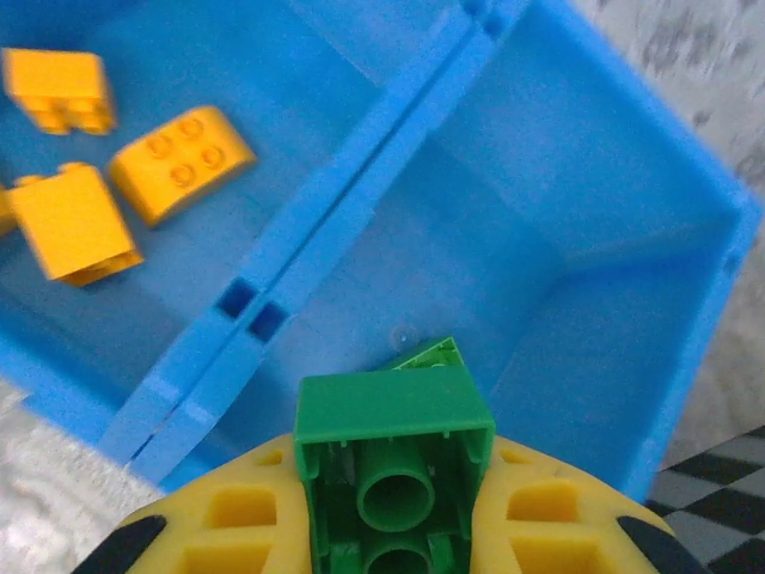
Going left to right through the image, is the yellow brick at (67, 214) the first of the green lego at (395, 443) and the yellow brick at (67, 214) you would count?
yes
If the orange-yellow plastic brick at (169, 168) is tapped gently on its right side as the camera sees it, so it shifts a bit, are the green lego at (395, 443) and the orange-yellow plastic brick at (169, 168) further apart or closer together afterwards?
further apart
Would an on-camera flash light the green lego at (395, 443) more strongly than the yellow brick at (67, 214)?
yes
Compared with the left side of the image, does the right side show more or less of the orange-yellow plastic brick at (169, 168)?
less
